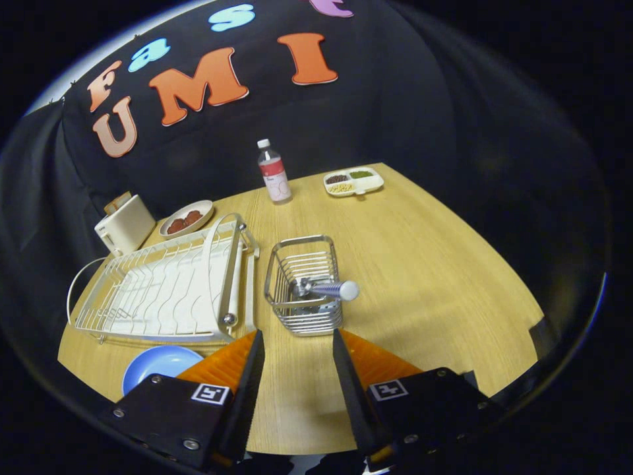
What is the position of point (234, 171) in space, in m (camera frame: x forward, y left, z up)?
(0.698, 0.286, 0.275)

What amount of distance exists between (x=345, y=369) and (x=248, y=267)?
279 millimetres

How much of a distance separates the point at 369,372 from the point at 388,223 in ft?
1.12

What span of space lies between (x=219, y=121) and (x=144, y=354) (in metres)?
0.75

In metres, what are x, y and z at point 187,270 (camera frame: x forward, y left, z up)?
(0.369, 0.253, -0.073)

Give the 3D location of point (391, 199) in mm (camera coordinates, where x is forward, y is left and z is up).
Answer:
(462, -171, 98)

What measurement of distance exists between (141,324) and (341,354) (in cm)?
37.5

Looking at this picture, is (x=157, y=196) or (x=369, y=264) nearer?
(x=369, y=264)

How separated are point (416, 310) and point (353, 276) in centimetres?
10.5

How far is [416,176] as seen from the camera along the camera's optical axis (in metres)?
0.75

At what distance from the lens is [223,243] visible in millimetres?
414

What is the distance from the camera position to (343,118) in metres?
0.61

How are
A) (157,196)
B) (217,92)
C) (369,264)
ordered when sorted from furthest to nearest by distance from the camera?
(157,196), (217,92), (369,264)

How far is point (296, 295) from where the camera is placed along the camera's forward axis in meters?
0.26

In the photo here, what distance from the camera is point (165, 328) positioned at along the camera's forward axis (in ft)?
0.83

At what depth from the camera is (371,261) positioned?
1.040ft

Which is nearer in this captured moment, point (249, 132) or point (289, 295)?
point (289, 295)

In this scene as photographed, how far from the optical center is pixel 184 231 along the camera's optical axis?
50.3 cm

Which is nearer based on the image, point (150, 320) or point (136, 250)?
point (150, 320)

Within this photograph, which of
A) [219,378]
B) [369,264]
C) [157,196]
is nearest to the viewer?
[219,378]

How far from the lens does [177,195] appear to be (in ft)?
2.39

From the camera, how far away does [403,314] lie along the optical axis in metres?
0.23

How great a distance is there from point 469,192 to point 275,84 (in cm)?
89.5
